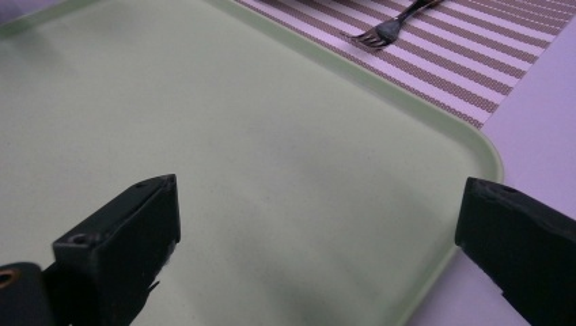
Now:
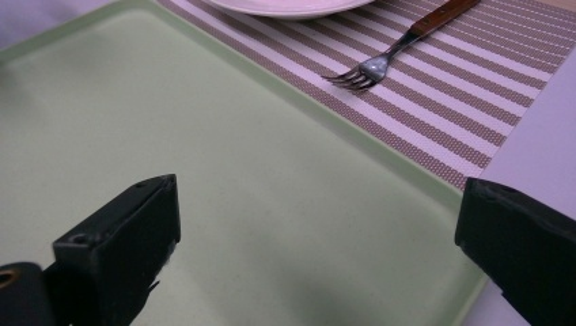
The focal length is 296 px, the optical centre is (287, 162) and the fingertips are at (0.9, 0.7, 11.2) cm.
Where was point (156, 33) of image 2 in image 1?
[179, 1]
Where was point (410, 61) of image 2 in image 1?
[421, 25]
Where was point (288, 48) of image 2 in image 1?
[305, 14]
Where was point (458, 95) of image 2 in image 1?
[467, 54]
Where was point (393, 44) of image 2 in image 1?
[403, 10]
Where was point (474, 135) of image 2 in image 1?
[482, 86]
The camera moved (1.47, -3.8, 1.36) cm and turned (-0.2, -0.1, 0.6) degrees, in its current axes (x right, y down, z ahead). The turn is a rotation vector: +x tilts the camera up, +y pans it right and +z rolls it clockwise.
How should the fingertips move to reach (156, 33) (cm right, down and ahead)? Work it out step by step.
Same point in image 1: (179, 1)
Lens distortion: small
Without the rotation = (179, 1) rotated by (0.2, 0.1, -0.6) degrees = (178, 1)
Parallax in y = 1 - 33 = -32 px
Pixels from centre = 1 - 162 = -161 px
Depth = (focal length * move down - pixels from centre * move ahead) / parallax = (296 * (-3.8) - (-161) * 1.36) / (-32) = (-1124.8 - (-218.96)) / (-32) = -905.84 / (-32) = 28.3 cm
Right of the camera = (x - centre x) * depth / focal length = (156 - 287) * 28.3 / 296 = -12.5 cm
Down from the camera = (y - centre y) * depth / focal length = (33 - 162) * 28.3 / 296 = -12.3 cm
Offset = (right, down, depth) - fingertips = (-12.5, -12.3, 28.3) - (0.9, 0.7, 11.2) = (-13.4, -13.0, 17.1) cm
Is that point where the fingertips would close? no
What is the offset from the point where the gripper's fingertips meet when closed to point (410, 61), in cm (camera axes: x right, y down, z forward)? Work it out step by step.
Same point in image 1: (421, 25)
Lens distortion: small
Without the rotation = (421, 25) rotated by (0.2, 0.1, -0.6) degrees = (420, 22)
Parallax in y = 22 - 61 = -39 px
Pixels from centre = 22 - 162 = -140 px
Depth = (focal length * move down - pixels from centre * move ahead) / parallax = (296 * (-3.8) - (-140) * 1.36) / (-39) = (-1124.8 - (-190.4)) / (-39) = -934.4 / (-39) = 24.0 cm
Right of the camera = (x - centre x) * depth / focal length = (410 - 287) * 24.0 / 296 = 10.0 cm
Down from the camera = (y - centre y) * depth / focal length = (61 - 162) * 24.0 / 296 = -8.2 cm
Offset = (right, down, depth) - fingertips = (10.0, -8.2, 24.0) - (0.9, 0.7, 11.2) = (9.1, -8.9, 12.8) cm
Is that point where the fingertips would close? no
